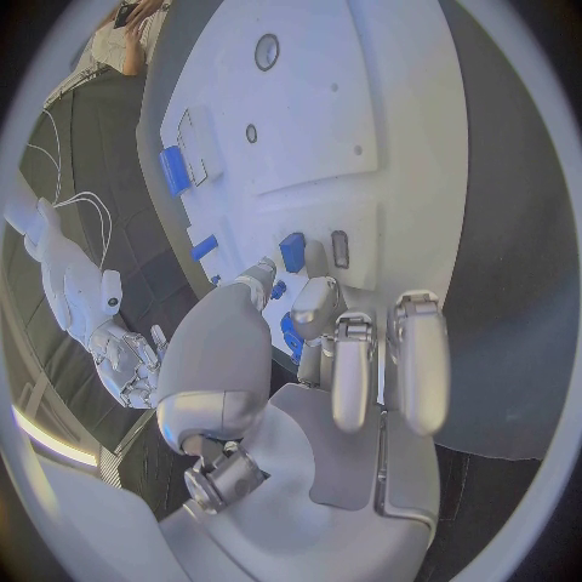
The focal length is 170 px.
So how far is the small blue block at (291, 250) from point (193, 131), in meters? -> Approx. 0.151 m
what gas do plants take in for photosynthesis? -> carbon dioxide
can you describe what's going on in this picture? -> a silvery robot hand is reaching over a large pale board with several blue pieces and some cutout shapes on it. another white robot arm and hand is off to the left, with white cables near it. part of a person shows in the top left corner, and the surroundings are mostly dark.
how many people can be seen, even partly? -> just one
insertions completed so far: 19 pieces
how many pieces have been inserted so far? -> 19 pieces have been inserted so far.
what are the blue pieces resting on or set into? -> they're on or set into a big pale white board.
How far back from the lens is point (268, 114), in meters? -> Approx. 0.090 m
